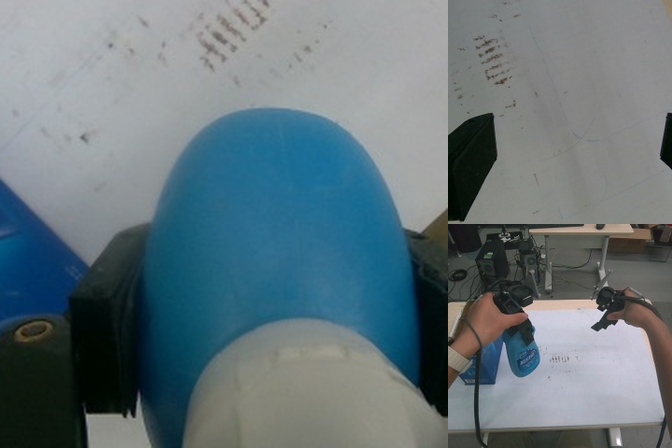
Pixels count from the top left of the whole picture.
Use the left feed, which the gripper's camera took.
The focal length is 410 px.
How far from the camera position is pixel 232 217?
0.266 feet

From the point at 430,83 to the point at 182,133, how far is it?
213mm

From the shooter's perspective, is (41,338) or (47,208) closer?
(41,338)

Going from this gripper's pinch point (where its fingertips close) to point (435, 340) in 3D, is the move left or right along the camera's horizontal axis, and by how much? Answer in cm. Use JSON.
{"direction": "right", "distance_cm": 3.2}

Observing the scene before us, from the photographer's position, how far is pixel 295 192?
83 mm

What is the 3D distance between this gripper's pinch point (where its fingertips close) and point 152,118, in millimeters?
249

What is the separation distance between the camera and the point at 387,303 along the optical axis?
8.1 cm

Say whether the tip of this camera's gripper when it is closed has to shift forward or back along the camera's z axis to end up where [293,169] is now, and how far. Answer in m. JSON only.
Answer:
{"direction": "back", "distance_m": 0.026}

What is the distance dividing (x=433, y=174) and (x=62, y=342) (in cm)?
35.6

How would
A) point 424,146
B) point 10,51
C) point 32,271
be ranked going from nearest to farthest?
point 32,271
point 10,51
point 424,146

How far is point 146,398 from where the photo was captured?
83 mm

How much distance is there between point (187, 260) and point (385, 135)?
12.25 inches

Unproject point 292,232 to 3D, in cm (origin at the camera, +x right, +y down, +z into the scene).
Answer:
(1.3, 0.2, 7.9)

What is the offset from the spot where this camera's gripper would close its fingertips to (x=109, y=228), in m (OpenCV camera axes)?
(-0.108, -0.004, 0.231)

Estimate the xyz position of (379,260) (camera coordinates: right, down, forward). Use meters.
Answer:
(0.032, 0.008, 0.083)

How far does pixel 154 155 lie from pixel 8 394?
0.959 ft

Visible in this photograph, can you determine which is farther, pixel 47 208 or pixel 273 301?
pixel 47 208

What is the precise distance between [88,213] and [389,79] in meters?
0.276

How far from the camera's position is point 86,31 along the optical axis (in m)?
0.320

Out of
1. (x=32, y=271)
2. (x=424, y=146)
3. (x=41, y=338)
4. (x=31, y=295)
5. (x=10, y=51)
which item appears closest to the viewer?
(x=41, y=338)

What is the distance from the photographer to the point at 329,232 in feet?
0.264

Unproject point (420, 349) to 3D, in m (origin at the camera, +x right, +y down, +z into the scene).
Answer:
(0.042, 0.027, 0.085)

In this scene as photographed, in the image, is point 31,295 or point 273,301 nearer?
point 273,301

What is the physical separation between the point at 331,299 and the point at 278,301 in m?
0.010

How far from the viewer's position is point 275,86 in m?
0.333

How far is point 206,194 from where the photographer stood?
0.280ft

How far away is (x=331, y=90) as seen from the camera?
33.5 cm
